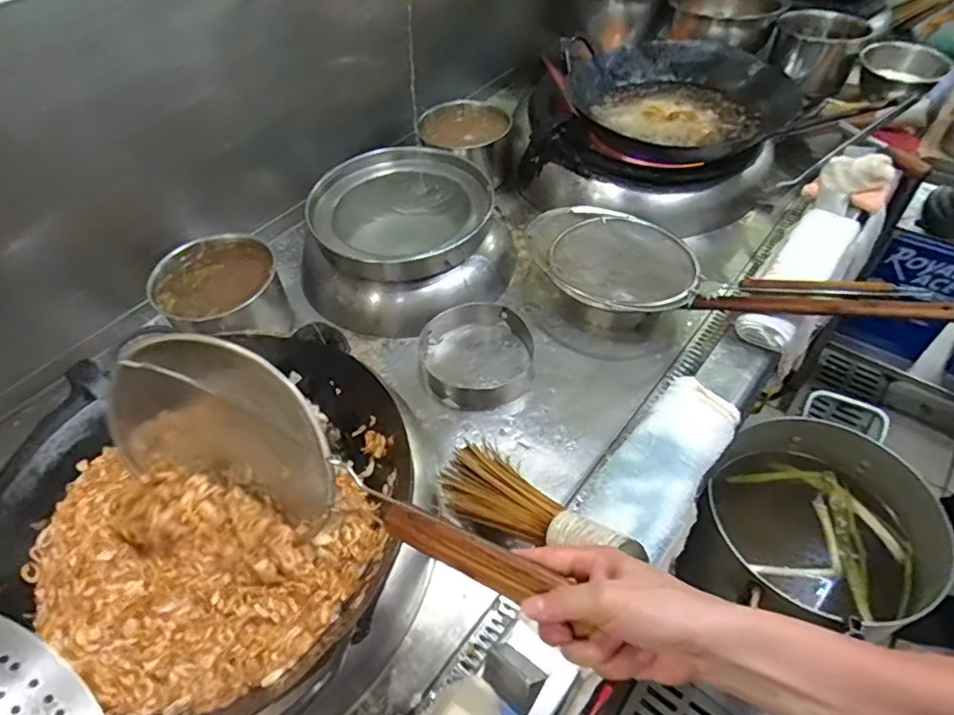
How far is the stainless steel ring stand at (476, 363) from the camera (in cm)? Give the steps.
Edge pixels: (418, 352), (534, 352)
Actual size ≈ 18.5 cm
Apparent size = 534 − 418 = 116 px
Focal length ≈ 560 px
Distance = focal length × actual size ÷ apparent size = 560 × 18.5 ÷ 116 = 89.3 cm
